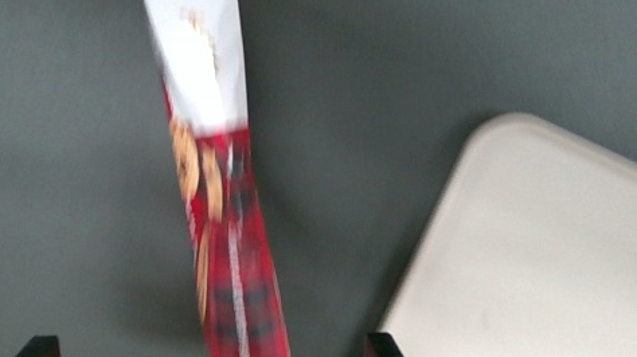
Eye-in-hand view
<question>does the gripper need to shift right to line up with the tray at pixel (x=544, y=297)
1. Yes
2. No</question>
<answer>1</answer>
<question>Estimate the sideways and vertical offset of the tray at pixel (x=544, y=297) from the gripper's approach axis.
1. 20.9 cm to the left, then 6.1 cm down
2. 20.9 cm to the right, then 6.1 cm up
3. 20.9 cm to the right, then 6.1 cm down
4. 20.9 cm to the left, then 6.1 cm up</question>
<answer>3</answer>
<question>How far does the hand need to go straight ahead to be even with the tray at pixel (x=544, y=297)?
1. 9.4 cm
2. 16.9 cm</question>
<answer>2</answer>
